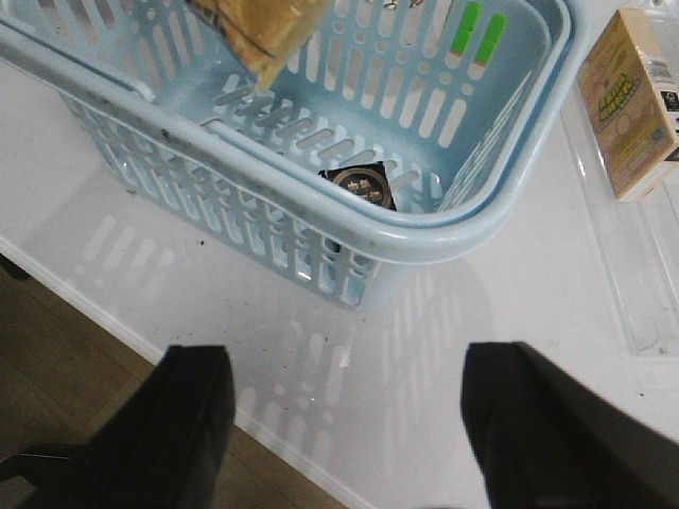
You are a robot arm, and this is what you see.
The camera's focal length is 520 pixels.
Prompt: Which one is more in the foreground, the surface at (671, 103) or the surface at (553, 100)?
[a] the surface at (671, 103) [b] the surface at (553, 100)
Response: b

Prompt: Pick the nearer of the surface at (236, 48) and the surface at (622, 133).
[a] the surface at (236, 48) [b] the surface at (622, 133)
Response: a

Prompt: Which object has the greater depth, the surface at (62, 352) or the surface at (227, 413)?
[a] the surface at (227, 413) [b] the surface at (62, 352)
Response: b

Prompt: What is the distance between the camera and the surface at (522, 253)?
[a] 29.5 centimeters [b] 19.7 centimeters [c] 13.1 centimeters [d] 44.1 centimeters
Response: d

Prompt: Estimate the real-world distance between the surface at (671, 103) and the surface at (553, 100).
[a] 21.5 centimeters [b] 12.4 centimeters
Response: a

